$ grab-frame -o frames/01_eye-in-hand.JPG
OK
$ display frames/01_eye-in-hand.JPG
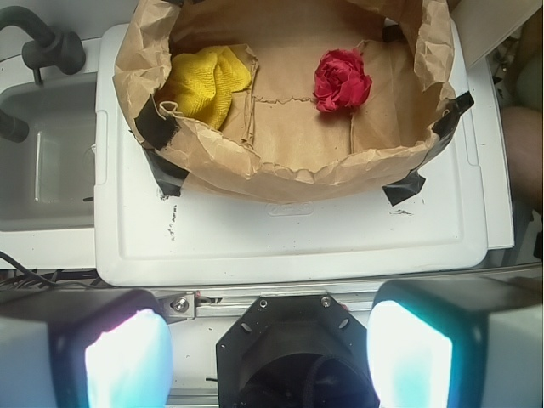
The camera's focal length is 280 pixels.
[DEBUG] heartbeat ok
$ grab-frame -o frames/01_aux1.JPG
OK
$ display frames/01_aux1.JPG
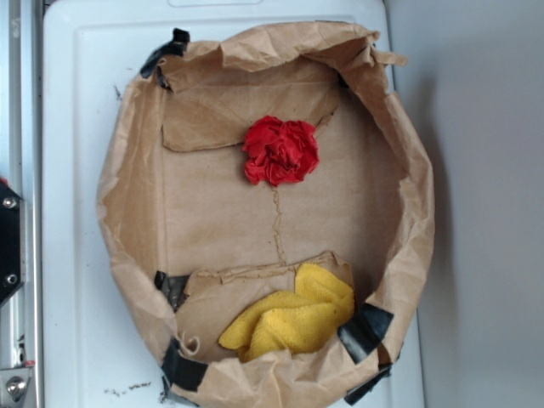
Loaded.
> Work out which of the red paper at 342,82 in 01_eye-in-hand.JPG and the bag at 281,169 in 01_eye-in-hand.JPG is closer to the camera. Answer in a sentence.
Of the red paper at 342,82 in 01_eye-in-hand.JPG and the bag at 281,169 in 01_eye-in-hand.JPG, the shallower in depth is the bag.
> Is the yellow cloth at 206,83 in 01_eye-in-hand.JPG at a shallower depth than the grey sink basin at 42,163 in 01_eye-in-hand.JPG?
yes
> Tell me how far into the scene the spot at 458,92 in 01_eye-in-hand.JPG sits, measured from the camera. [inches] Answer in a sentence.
The spot at 458,92 in 01_eye-in-hand.JPG lies at roughly 11.5 inches from the camera.
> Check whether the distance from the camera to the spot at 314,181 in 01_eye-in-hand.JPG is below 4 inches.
no
